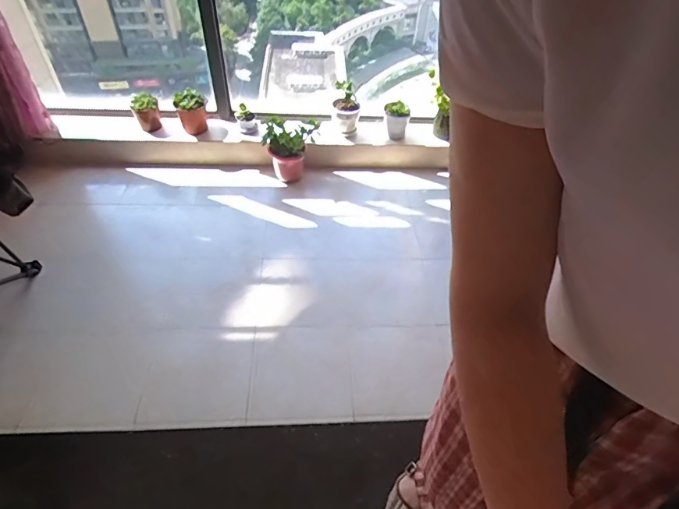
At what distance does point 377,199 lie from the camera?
1.880 m

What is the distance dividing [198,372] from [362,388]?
0.494 metres

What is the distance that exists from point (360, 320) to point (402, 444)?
425mm

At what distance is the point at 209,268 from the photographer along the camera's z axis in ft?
5.160

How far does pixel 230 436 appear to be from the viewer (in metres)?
1.176

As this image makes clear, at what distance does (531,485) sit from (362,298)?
1.242 m

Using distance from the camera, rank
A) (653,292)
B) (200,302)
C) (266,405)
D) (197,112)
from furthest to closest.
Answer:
1. (197,112)
2. (200,302)
3. (266,405)
4. (653,292)

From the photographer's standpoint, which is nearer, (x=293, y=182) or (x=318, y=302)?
(x=318, y=302)

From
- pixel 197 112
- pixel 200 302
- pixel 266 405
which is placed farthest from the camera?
pixel 197 112

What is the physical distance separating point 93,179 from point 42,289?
52.5 cm

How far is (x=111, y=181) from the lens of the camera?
1.843 meters

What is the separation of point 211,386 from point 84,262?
2.171ft

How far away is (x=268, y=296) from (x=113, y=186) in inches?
33.62

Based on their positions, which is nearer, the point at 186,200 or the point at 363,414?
the point at 363,414

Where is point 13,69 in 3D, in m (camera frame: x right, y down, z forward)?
(-1.124, -0.639, 1.562)

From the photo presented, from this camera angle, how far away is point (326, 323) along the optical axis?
58.15 inches

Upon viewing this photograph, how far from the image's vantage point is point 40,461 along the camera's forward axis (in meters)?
1.114

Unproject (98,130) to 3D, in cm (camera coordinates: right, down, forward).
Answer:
(-100.4, -51.8, 188.2)

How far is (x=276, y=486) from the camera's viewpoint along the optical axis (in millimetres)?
1098

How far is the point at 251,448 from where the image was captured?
1154mm

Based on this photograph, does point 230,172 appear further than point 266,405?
Yes

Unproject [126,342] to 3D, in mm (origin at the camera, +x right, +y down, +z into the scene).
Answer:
(-649, 268, 1382)

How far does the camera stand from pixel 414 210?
6.050 feet
